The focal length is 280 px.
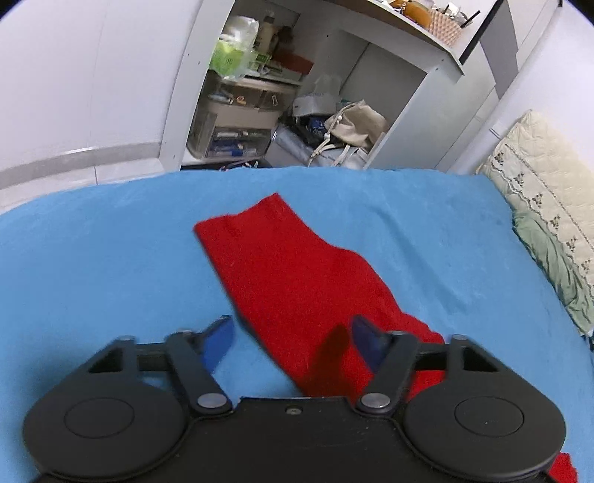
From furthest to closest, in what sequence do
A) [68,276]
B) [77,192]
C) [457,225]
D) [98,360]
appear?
[457,225] > [77,192] > [68,276] > [98,360]

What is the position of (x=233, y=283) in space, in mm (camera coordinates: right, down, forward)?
(-39, 15, 176)

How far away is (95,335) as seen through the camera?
4.70 inches

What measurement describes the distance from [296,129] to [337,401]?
36.60 inches

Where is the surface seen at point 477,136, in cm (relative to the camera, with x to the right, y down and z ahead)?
(101.0, -67.8, 117.0)

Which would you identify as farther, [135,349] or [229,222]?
[229,222]

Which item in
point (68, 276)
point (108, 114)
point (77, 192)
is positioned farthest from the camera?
point (108, 114)

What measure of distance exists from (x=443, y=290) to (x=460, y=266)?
10.1 centimetres

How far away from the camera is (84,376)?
5.8 centimetres

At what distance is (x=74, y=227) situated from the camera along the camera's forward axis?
0.490ft

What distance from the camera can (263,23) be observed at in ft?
2.124

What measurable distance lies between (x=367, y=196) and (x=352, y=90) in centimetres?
67.8

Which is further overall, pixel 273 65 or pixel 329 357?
pixel 273 65

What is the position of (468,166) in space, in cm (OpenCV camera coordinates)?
(96.5, -51.5, 125.1)

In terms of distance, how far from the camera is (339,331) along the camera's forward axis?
6.96 inches

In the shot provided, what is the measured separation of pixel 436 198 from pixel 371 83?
1.676ft

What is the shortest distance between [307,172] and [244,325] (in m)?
0.203

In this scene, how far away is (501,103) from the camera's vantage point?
1021 millimetres

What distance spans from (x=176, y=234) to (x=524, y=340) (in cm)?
53.7

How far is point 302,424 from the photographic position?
0.054 metres

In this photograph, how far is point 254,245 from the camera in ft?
0.654

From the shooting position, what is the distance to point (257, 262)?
7.56 inches

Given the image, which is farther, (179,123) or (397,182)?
(179,123)
